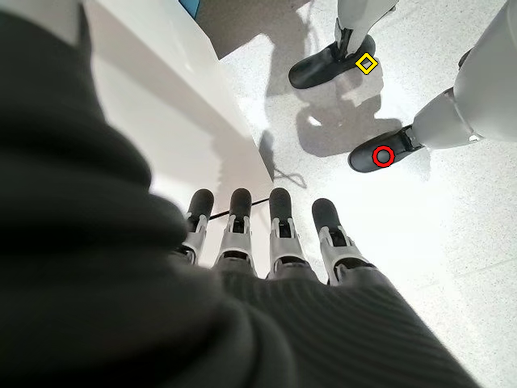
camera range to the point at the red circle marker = 47.3 centimeters.
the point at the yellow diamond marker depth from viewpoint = 51.9 centimeters.
